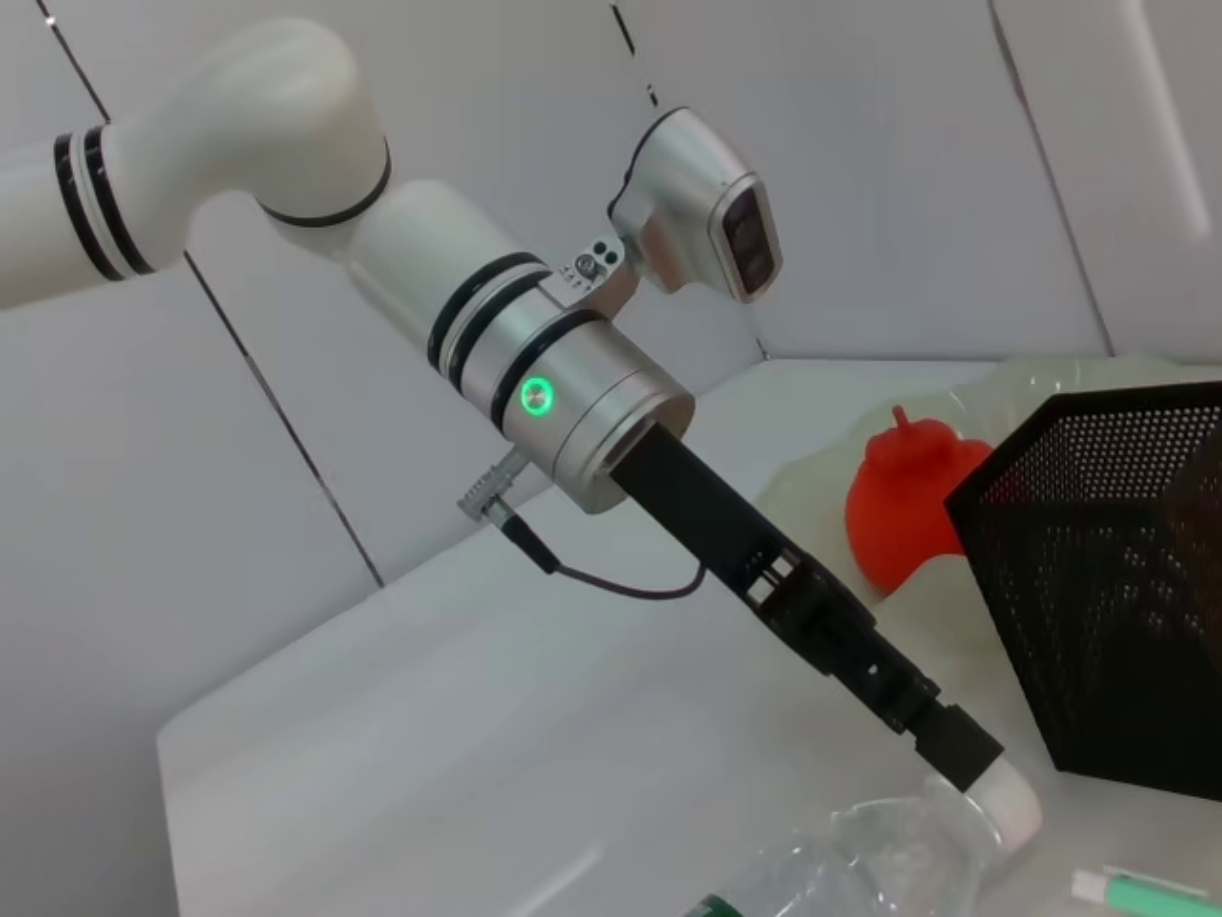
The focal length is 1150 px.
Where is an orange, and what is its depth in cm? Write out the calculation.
Position in the image: (915, 505)
Opposite edges: (881, 591), (940, 422)
Size in the image = sqrt((940 - 881)**2 + (591 - 422)**2) = 179 px
Actual size ~ 8.4 cm
Distance = focal length * actual size / size in the image = 1150 * 8.4 / 179 = 54.0 cm
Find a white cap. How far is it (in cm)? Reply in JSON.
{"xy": [997, 797], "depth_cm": 35.1}
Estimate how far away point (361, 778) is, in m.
0.636
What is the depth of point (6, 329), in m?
0.820
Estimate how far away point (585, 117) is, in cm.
97.7
